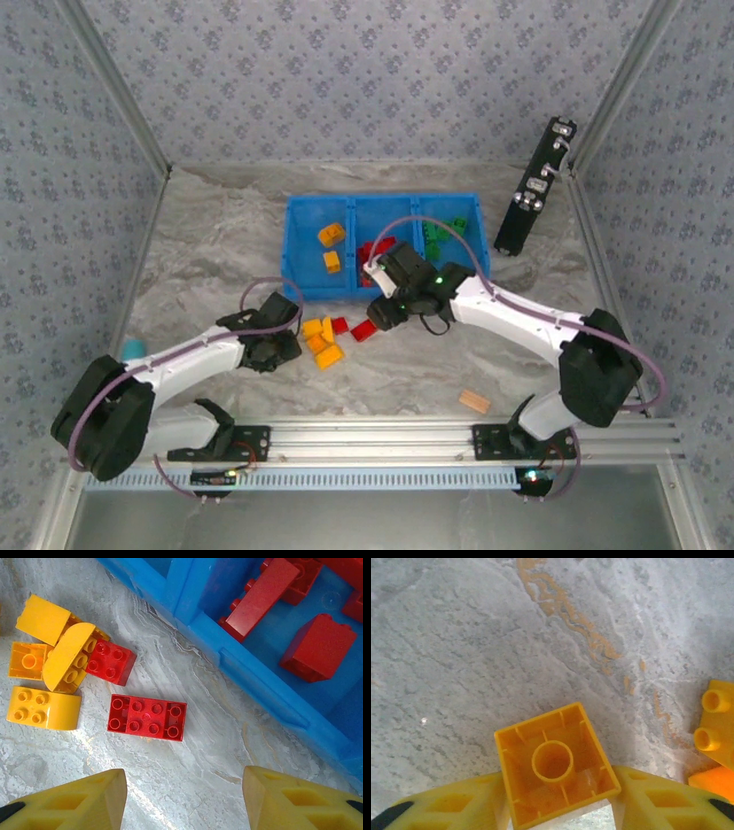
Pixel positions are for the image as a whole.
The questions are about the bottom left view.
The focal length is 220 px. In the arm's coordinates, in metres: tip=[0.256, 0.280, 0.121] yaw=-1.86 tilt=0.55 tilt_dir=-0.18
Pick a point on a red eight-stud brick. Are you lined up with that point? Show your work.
Red eight-stud brick: pixel (147, 717)
Spot straight below the gripper: (191, 746)
Offset right in the picture: about -0.035 m
Offset up in the picture: about 0.027 m
Picture right, in the arm's axes = (cos(yaw), sin(yaw)) = (cos(-1.86), sin(-1.86)) = (-0.285, -0.958)
Picture up, in the arm's axes = (-sin(yaw), cos(yaw)) = (0.958, -0.285)
Move = offset right * picture right + offset up * picture up = -0.035 * (-0.285, -0.958) + 0.027 * (0.958, -0.285) = (0.036, 0.026) m
New position = tip + move = (0.256, 0.280) + (0.036, 0.026) = (0.292, 0.306) m
Distance to move = sqrt(0.036^2 + 0.026^2) = 0.044 m
Lined up (within 0.02 m)? 0.044 >= 0.02, so no
